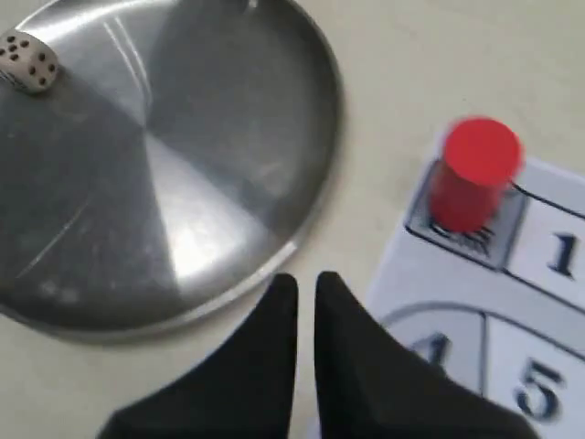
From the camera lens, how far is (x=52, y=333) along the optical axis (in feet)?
0.76

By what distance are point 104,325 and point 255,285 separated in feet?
0.26

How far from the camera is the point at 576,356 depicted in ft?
0.69

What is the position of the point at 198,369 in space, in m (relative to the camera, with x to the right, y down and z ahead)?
(-0.014, 0.026, 0.069)

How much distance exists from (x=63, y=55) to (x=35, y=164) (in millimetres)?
89

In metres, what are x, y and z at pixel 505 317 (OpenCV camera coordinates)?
(0.104, 0.057, 0.220)

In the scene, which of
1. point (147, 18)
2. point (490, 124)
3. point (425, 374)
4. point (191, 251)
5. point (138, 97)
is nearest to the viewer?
point (425, 374)

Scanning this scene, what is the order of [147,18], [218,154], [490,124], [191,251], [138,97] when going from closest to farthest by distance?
1. [490,124]
2. [191,251]
3. [218,154]
4. [138,97]
5. [147,18]

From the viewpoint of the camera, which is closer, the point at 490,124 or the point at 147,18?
the point at 490,124

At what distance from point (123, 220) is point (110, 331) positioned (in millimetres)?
67

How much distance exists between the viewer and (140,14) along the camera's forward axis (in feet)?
1.10

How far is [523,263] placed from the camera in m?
0.23

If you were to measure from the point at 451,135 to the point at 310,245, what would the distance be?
0.09 metres

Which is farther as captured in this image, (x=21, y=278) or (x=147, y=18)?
(x=147, y=18)

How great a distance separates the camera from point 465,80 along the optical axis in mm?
281

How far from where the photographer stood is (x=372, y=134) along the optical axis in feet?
0.89

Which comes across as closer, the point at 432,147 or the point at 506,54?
the point at 432,147

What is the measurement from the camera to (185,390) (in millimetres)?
62

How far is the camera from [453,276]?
23.1 cm

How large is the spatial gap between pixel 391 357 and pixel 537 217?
20.0 cm

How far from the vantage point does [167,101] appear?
30.0cm

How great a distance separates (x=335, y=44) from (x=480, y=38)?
0.09m

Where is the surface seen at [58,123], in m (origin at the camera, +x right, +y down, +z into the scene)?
(-0.155, -0.051, 0.303)
